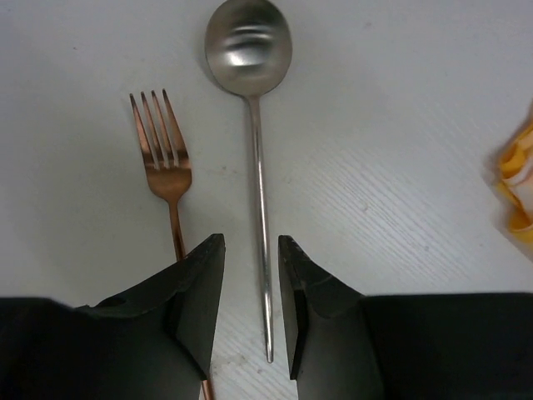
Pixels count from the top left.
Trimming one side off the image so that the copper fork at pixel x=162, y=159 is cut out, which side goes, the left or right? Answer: left
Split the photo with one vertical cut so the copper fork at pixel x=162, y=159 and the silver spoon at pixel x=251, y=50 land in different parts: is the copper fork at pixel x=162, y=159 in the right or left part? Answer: left
